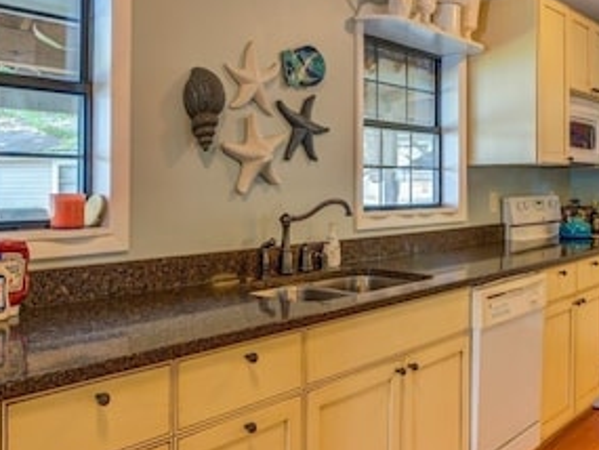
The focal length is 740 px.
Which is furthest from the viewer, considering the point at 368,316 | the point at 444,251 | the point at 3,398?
the point at 444,251

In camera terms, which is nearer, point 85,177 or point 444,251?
point 85,177

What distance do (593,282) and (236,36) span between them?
226cm

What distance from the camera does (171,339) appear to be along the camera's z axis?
1573mm

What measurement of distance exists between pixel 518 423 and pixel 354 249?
100cm

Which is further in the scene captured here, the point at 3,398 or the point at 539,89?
the point at 539,89

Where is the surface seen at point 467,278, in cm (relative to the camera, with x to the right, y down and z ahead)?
(60, 19, 260)

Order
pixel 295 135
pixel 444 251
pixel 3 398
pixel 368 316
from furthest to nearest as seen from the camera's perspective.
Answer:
1. pixel 444 251
2. pixel 295 135
3. pixel 368 316
4. pixel 3 398

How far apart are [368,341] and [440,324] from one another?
45 cm

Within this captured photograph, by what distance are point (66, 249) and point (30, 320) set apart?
0.32 metres

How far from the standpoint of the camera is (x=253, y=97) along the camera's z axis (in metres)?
2.70

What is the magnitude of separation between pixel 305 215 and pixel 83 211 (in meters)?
0.92

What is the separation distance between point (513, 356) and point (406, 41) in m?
1.58

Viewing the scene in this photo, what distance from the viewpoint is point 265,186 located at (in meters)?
2.78

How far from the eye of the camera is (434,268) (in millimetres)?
3015

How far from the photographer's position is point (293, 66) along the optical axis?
287 cm

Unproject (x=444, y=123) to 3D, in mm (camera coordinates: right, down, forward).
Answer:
(760, -522, 3916)

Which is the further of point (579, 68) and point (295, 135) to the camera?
point (579, 68)

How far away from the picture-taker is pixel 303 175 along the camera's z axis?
295 centimetres

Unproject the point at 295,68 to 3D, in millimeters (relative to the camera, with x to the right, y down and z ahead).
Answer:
(-13, -580, 2870)

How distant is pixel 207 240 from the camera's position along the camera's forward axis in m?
2.55

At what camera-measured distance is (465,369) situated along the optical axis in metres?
2.61

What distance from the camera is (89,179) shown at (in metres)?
2.29
